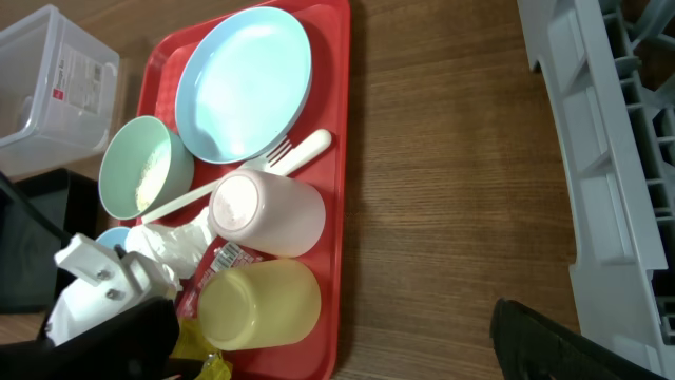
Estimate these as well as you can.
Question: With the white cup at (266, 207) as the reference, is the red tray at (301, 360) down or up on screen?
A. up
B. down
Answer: B

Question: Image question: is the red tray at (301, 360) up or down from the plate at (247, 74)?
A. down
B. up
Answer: A

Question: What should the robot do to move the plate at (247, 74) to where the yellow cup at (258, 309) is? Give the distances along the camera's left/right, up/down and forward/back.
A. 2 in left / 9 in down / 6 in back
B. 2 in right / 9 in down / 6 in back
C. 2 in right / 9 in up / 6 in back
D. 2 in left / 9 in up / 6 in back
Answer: B

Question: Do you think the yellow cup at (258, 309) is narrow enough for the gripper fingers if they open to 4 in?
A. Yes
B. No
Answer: A

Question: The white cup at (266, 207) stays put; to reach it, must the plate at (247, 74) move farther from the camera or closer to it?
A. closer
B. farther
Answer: A

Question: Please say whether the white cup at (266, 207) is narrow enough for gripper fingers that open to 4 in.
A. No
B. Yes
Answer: B

